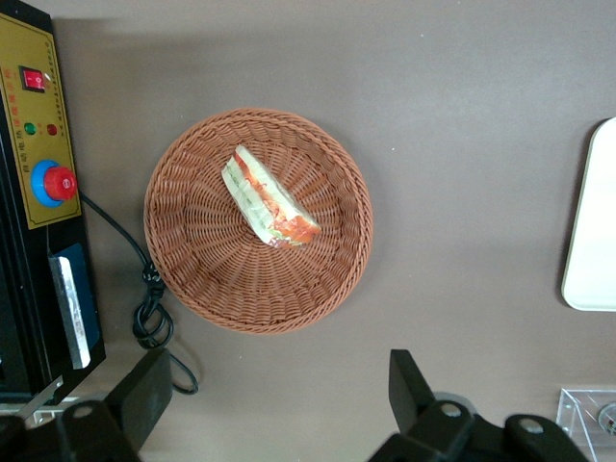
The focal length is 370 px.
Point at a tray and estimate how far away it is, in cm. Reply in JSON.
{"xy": [592, 231], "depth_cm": 50.6}
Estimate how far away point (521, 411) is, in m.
0.59
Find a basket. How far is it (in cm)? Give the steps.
Pixel: (192, 280)
Edge pixels: (144, 221), (372, 221)
Apparent size = 372 − 144 = 228 px
Actual size ≈ 28.9 cm
Distance = focal length × actual size ÷ apparent size = 370 × 28.9 ÷ 228 = 46.9 cm
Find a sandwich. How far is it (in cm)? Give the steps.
Pixel: (269, 197)
Edge pixels: (245, 219), (281, 187)
Apparent size = √((281 − 245)² + (219 − 187)²) = 48 px
Actual size ≈ 5.4 cm
Distance = focal length × actual size ÷ apparent size = 370 × 5.4 ÷ 48 = 41.6 cm
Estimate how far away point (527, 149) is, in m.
0.49
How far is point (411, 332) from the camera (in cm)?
56.1
